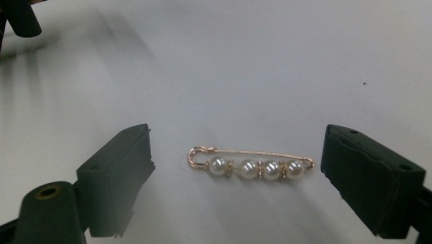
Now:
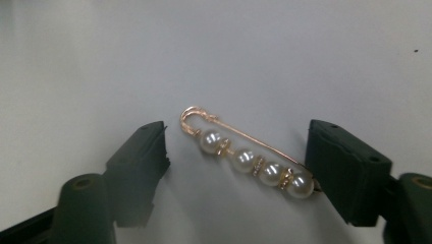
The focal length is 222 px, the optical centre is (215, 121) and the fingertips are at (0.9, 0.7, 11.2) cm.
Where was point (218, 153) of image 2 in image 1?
[228, 174]
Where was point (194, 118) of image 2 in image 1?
[199, 155]
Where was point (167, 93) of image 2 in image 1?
[174, 137]
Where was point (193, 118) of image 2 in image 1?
[198, 155]
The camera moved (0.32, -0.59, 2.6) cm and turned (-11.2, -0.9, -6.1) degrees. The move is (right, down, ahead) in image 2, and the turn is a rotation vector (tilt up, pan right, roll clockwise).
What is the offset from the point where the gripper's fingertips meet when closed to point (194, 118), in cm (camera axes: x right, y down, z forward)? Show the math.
In image 1: (199, 155)
Lens distortion: small
With the camera's turn undone = (199, 155) rotated by (11.2, 0.9, 6.1) degrees = (201, 110)
Shift in y = 110 − 118 = -8 px, too small to triangulate
Depth by eye ≈ 12.0 cm
Right of the camera = (x − centre x) × depth / focal length = (194 − 215) × 12.0 / 222 = -1.1 cm
Down from the camera = (y − centre y) × depth / focal length = (118 − 121) × 12.0 / 222 = -0.2 cm
From the fingertips = (right, down, depth) − fingertips = (-1.1, -0.2, 12.0) − (0.9, 0.7, 11.2) = (-2.0, -0.9, 0.8) cm
Would closing now pinch that exact spot? maybe
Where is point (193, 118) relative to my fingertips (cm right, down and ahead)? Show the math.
In image 1: (198, 155)
Lens distortion: small
With the camera's turn undone = (198, 155) rotated by (11.2, 0.9, 6.1) degrees = (200, 110)
Shift in y = 110 − 118 = -8 px, too small to triangulate
Depth by eye ≈ 12.0 cm
Right of the camera = (x − centre x) × depth / focal length = (193 − 215) × 12.0 / 222 = -1.2 cm
Down from the camera = (y − centre y) × depth / focal length = (118 − 121) × 12.0 / 222 = -0.2 cm
From the fingertips = (right, down, depth) − fingertips = (-1.2, -0.2, 12.0) − (0.9, 0.7, 11.2) = (-2.1, -0.9, 0.8) cm
Would closing now pinch that exact spot? maybe
